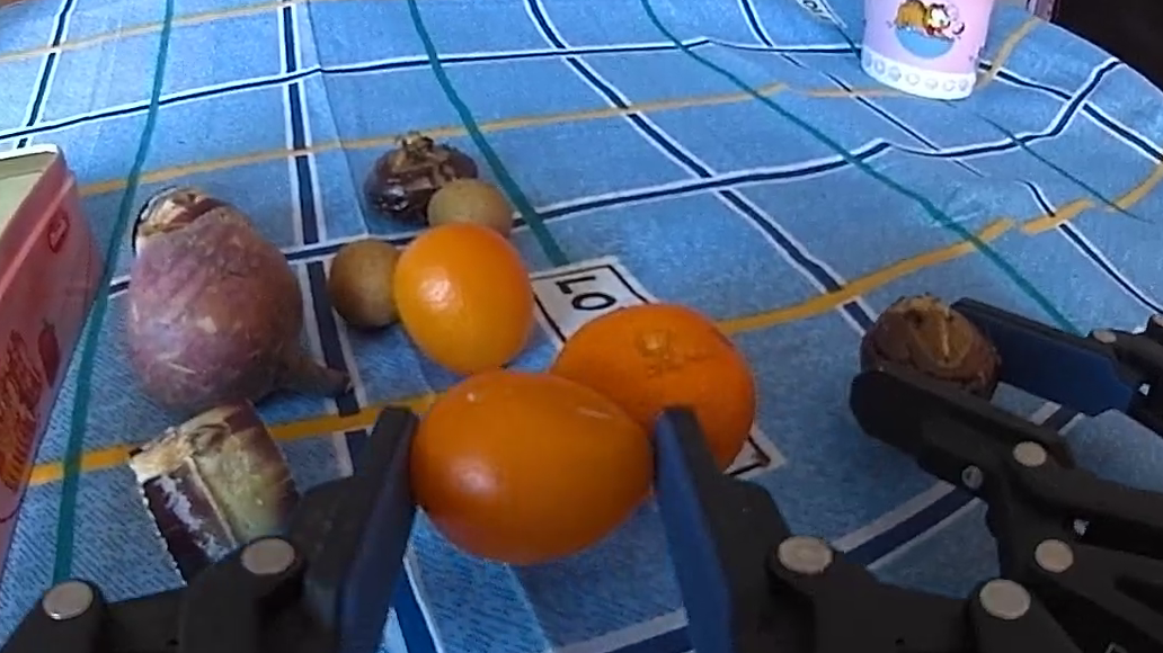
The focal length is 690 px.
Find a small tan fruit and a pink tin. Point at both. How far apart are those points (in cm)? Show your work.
Small tan fruit: pixel (364, 266), depth ≈ 18.4 cm
Pink tin: pixel (928, 11), depth ≈ 36.2 cm
Offset in the image plane ≈ 33.0 cm
Depth offset = 36.2 − 18.4 = 17.8 cm
Total distance = √(offset in the image plane² + depth offset²) = √(33.0² + 17.8²) = 37.5 cm
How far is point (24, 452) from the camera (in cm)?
13.7
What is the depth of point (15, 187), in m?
0.191
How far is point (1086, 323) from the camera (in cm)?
19.2
